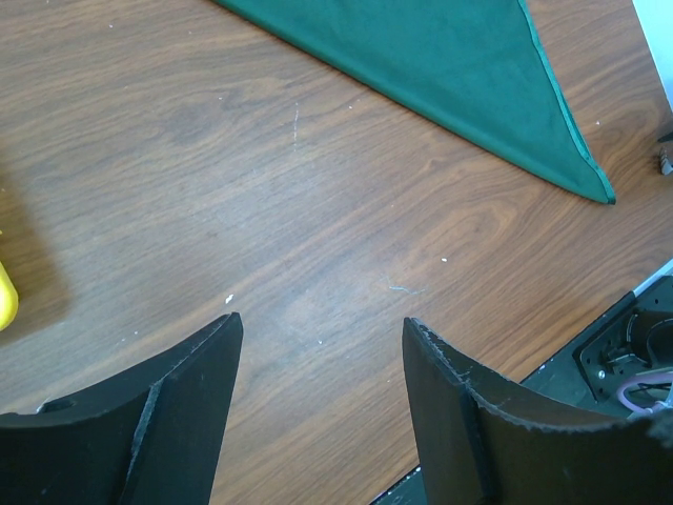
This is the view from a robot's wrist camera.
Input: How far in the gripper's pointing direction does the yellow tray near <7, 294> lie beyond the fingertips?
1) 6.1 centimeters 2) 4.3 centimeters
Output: 1
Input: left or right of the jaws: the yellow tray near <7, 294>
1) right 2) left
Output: 2
